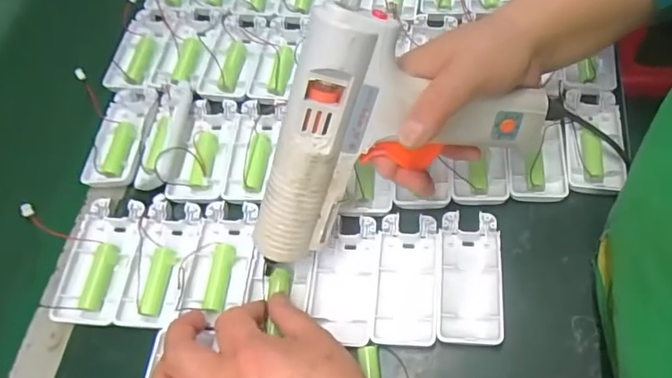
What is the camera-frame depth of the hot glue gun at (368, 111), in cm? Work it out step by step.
Opposite edges: (359, 10), (293, 262)
Physical span parallel to the image plane ≈ 16.4 cm
Apparent span = √((359 − 293)² + (262 − 10)²) = 260 px
Focal length ≈ 500 px
Depth = focal length × physical span ÷ apparent span = 500 × 16.4 ÷ 260 = 31.5 cm
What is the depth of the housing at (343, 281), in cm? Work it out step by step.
Opposite edges: (361, 216), (346, 346)
Physical span parallel to the image plane ≈ 9.7 cm
Apparent span = √((361 − 346)² + (346 − 216)²) = 131 px
Depth = focal length × physical span ÷ apparent span = 500 × 9.7 ÷ 131 = 37.0 cm
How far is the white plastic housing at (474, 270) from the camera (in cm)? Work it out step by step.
Opposite edges: (480, 211), (475, 345)
Physical span parallel to the image plane ≈ 9.6 cm
Apparent span = √((480 − 475)² + (345 − 211)²) = 134 px
Depth = focal length × physical span ÷ apparent span = 500 × 9.6 ÷ 134 = 35.8 cm
